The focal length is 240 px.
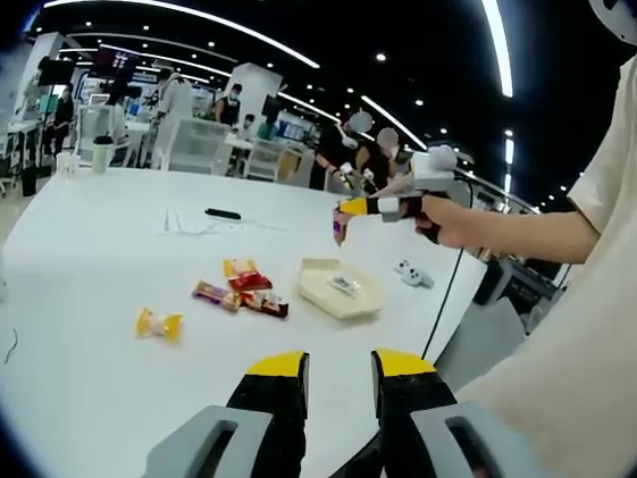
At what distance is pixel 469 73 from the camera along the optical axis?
2351mm

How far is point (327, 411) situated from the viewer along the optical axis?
26.0 centimetres

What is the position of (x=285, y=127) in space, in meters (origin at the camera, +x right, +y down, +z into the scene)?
(-0.778, -2.508, 5.024)

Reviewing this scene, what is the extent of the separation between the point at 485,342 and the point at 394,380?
54.3cm

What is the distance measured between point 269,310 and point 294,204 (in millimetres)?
751

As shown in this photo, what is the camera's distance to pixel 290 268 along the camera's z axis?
0.577 m

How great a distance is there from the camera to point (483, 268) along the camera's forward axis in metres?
1.366

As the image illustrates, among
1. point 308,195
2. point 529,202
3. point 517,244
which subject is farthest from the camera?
point 529,202

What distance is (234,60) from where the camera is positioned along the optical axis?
4282 mm

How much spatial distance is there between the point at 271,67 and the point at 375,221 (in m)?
5.211

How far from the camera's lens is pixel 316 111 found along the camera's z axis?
16.444ft

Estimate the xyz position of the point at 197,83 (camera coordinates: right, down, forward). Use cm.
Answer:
(-320.7, -394.8, 466.2)

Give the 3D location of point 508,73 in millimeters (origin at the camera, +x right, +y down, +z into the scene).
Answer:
(1719, -1561, 1294)

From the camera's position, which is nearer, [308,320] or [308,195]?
[308,320]

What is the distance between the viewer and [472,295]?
823mm

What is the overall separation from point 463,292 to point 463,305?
0.143m

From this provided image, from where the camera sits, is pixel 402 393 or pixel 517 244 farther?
pixel 517 244

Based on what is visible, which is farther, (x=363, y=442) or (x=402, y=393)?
(x=363, y=442)

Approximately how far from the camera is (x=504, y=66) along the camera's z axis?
123.6 cm

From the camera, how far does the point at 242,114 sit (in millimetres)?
4653

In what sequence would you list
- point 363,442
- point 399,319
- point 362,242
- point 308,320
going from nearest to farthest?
1. point 363,442
2. point 308,320
3. point 399,319
4. point 362,242

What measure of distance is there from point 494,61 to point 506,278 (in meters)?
2.819

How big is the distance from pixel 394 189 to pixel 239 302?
0.325 m
